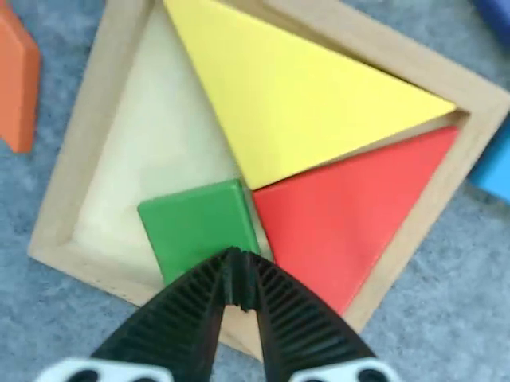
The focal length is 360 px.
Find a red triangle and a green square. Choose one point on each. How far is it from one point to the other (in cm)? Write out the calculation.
Red triangle: pixel (331, 218), depth ≈ 11.8 cm
Green square: pixel (192, 224), depth ≈ 12.1 cm
Offset across the image ≈ 4.6 cm
Depth offset = 12.1 − 11.8 = 0.3 cm
Distance = √(offset across the image² + depth offset²) = √(4.6² + 0.3²) = 4.6 cm
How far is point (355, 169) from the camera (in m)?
0.114
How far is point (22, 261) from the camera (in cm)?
13.9
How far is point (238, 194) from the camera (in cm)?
11.7
